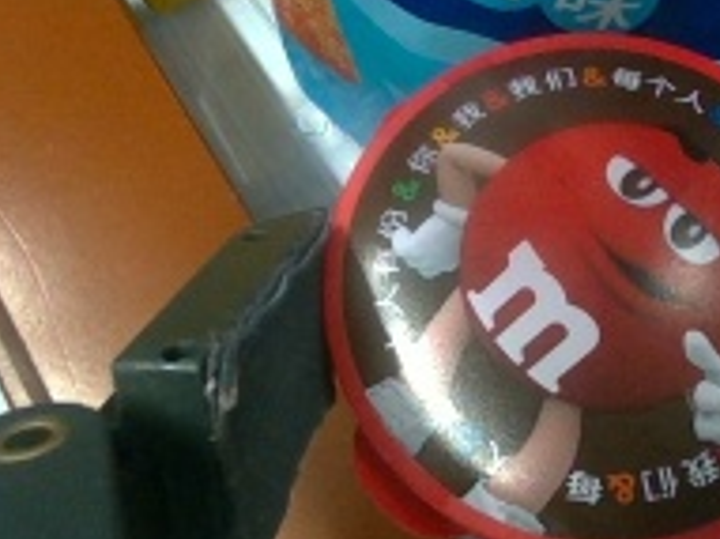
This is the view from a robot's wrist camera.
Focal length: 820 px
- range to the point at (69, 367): 14cm.
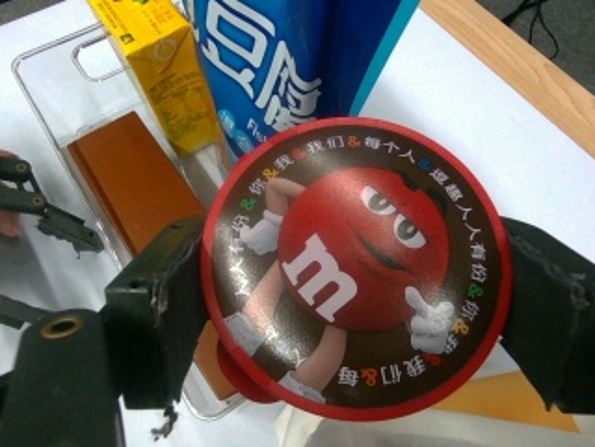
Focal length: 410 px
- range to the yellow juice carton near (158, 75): 24cm.
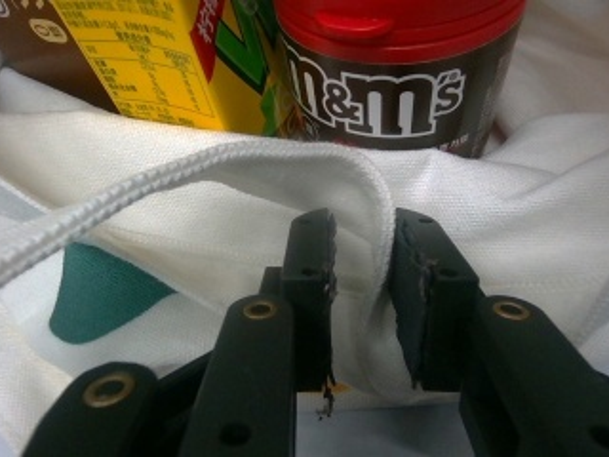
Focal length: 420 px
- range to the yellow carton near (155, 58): 11cm.
